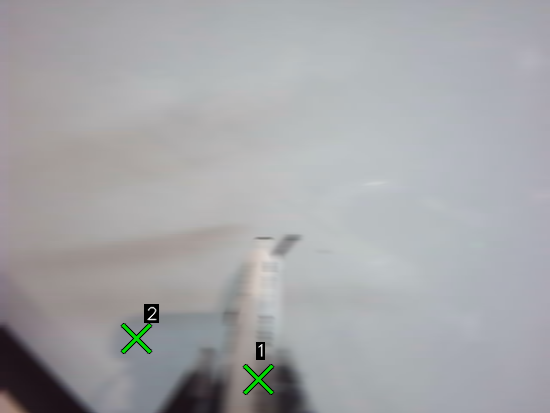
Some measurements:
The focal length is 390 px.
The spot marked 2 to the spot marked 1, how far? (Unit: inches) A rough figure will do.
10 inches
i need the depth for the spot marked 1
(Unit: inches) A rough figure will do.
4 inches
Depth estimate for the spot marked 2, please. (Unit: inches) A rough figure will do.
13 inches
